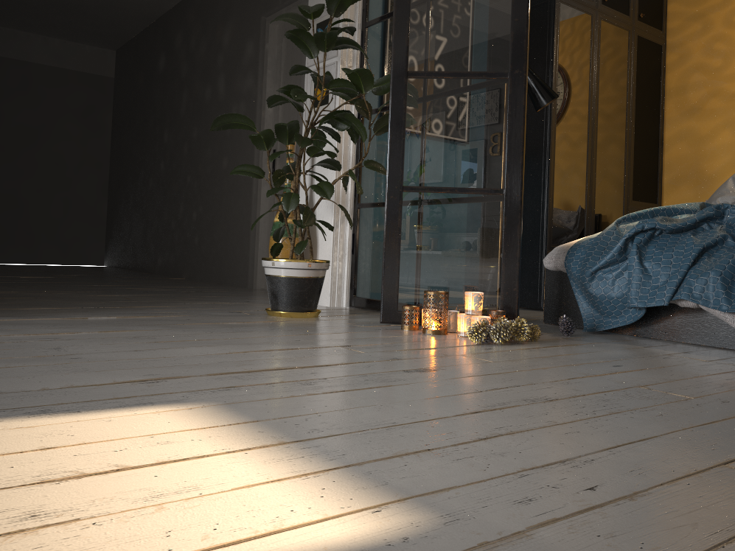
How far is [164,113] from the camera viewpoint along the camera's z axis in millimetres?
7237

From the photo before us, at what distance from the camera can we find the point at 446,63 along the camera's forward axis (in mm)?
3062

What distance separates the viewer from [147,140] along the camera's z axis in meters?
7.70

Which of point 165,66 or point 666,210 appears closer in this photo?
point 666,210

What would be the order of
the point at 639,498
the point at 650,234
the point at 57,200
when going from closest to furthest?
1. the point at 639,498
2. the point at 650,234
3. the point at 57,200

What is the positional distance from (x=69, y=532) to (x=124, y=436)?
1.30 ft

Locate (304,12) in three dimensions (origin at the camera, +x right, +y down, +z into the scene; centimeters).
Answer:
(-33, -139, 336)

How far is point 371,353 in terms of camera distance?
2252 mm

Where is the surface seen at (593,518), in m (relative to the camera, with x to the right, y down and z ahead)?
(0.31, 0.33, 0.91)

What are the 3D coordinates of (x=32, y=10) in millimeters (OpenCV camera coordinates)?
(-3912, -3094, 7445)

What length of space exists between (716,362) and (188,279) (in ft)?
16.7

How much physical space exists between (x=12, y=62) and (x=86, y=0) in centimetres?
186

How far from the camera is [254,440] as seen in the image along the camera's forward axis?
120 centimetres

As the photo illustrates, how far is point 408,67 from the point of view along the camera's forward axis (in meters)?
3.09

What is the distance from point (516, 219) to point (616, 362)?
0.95 meters

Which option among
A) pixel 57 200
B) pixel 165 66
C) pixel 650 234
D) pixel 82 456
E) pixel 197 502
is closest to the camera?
pixel 197 502

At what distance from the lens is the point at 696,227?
302cm

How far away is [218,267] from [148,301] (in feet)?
6.93

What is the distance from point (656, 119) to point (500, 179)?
2.80 meters

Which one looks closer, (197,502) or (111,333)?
(197,502)

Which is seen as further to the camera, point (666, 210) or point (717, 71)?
point (717, 71)

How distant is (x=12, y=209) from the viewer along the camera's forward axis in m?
8.31

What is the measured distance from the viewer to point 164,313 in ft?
10.6
